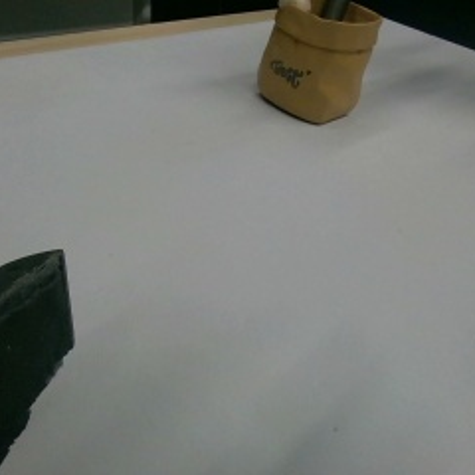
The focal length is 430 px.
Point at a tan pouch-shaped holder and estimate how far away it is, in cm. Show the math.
Location: (319, 50)
Edge pixels: (268, 43), (363, 71)
Size in pixels = sqrt((363 - 268)**2 + (71 - 43)**2) = 99 px
True size ~ 7.6 cm
Distance from the camera = focal length * true size / size in pixels = 430 * 7.6 / 99 = 33.0 cm
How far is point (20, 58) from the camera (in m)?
0.361
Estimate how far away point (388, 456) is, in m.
0.156
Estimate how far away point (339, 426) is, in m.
0.162
